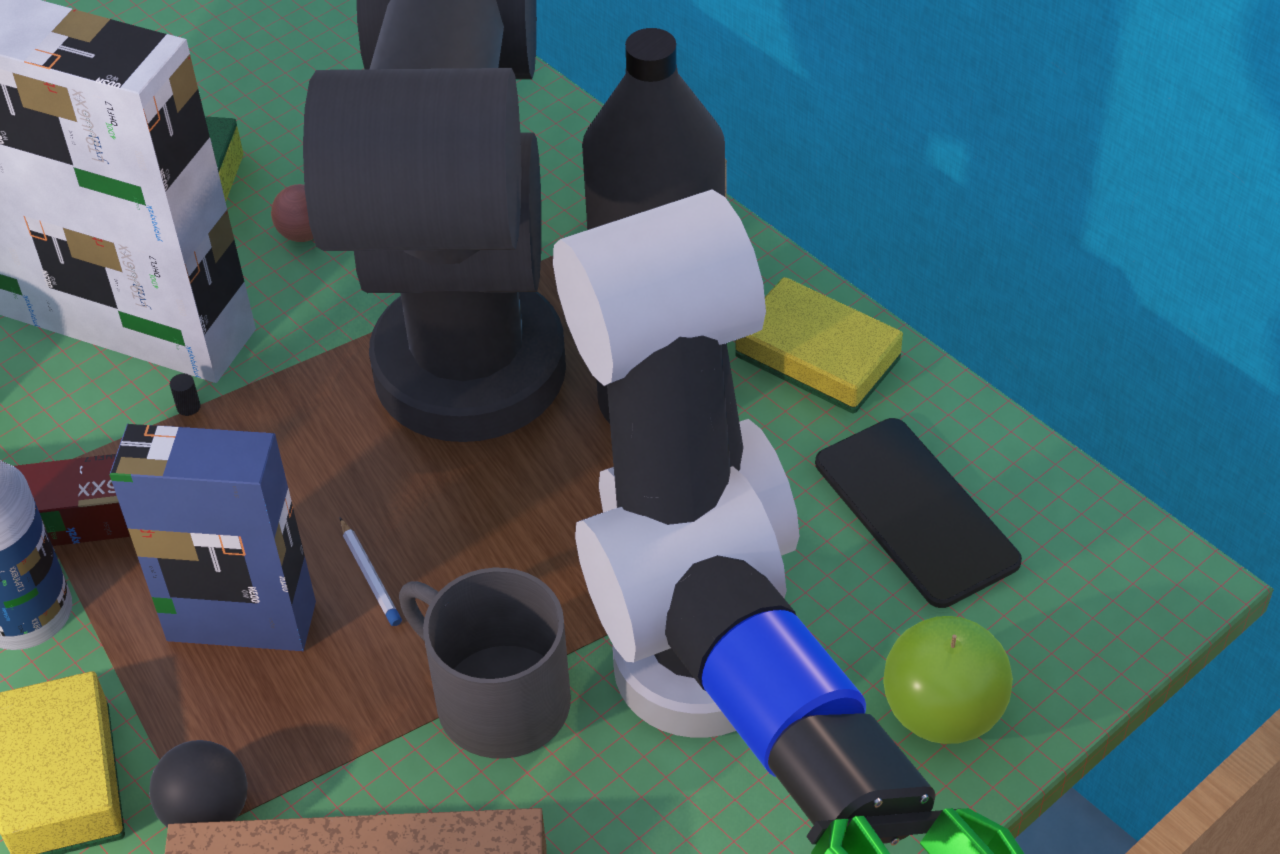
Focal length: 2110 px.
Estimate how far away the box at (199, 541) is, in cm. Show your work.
True size ≈ 9.7 cm
Edge pixels: (138, 556), (295, 518)
Size in pixels = sqrt((295 - 138)^2 + (556 - 518)^2) = 162 px
Distance from the camera = focal length * true size / size in pixels = 2110 * 9.7 / 162 = 126.3 cm
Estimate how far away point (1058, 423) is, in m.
1.787
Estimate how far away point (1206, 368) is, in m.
1.602
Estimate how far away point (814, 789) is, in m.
1.010
